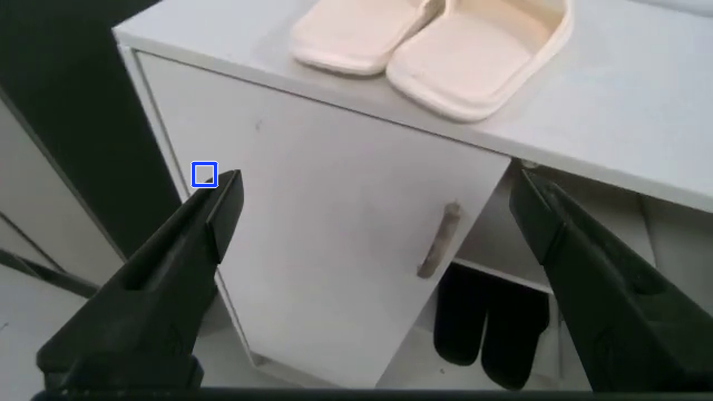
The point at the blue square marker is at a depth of 38.3cm.
